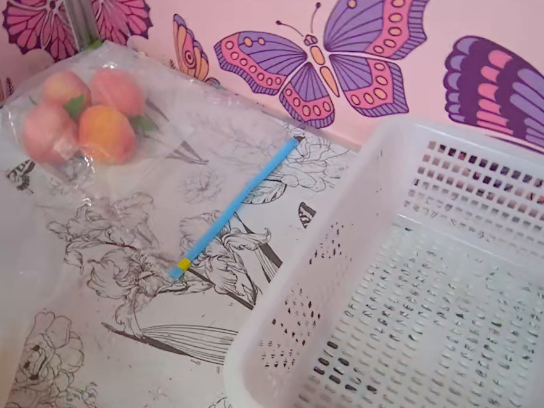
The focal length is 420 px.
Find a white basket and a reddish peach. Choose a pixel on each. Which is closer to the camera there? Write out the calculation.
White basket: pixel (460, 341), depth ≈ 40.5 cm
Reddish peach: pixel (49, 127), depth ≈ 51.9 cm
Compare the depths: 40.5 < 51.9
Answer: white basket
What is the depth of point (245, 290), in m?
0.449
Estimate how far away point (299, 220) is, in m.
0.503
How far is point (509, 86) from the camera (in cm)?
45.0
